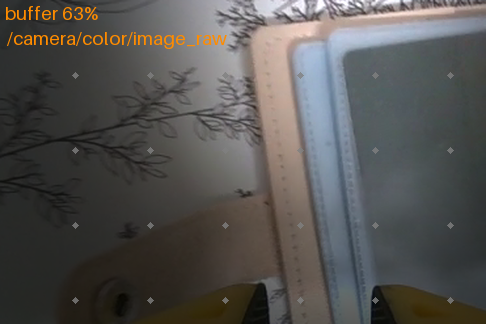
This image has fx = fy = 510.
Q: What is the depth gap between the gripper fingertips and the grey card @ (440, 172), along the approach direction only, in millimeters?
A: 52mm.
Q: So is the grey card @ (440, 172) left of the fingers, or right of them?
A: Right.
